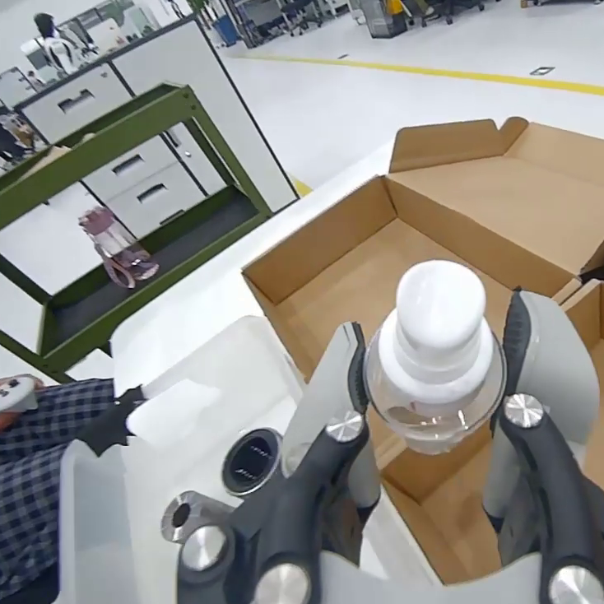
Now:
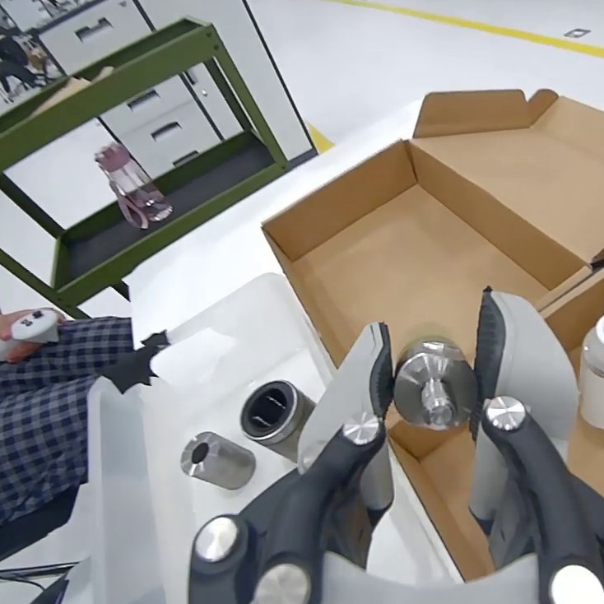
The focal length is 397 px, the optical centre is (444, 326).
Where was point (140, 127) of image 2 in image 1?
[126, 191]
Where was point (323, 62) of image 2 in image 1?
[303, 118]
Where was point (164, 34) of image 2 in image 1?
[143, 99]
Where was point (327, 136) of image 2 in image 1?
[309, 185]
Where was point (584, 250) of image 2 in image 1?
[571, 263]
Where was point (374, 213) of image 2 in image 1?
[355, 250]
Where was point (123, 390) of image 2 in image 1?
[99, 452]
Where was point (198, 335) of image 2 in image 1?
[176, 387]
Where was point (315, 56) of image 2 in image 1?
[295, 113]
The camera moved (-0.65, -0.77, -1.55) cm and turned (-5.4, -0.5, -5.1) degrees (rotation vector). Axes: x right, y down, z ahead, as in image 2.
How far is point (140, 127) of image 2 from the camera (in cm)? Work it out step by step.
Same point in image 1: (126, 191)
Lens distortion: too large to triangulate
Estimated depth ~ 161.3 cm
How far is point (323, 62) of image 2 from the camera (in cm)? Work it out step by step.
Same point in image 1: (303, 118)
Lens distortion: too large to triangulate
Estimated depth ~ 287.1 cm
